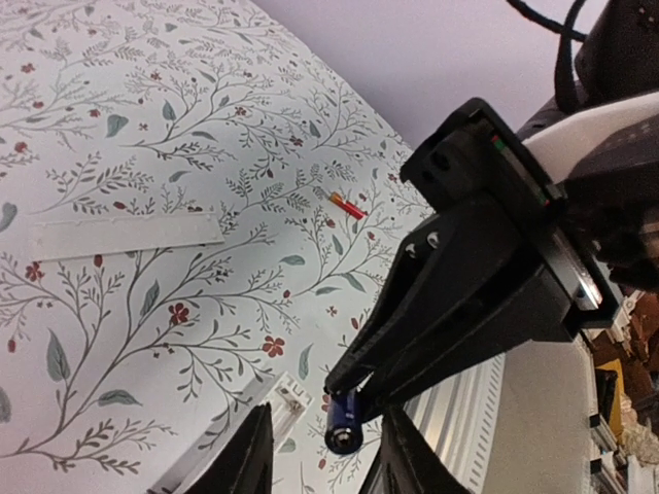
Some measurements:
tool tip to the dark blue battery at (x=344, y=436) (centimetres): 1.4
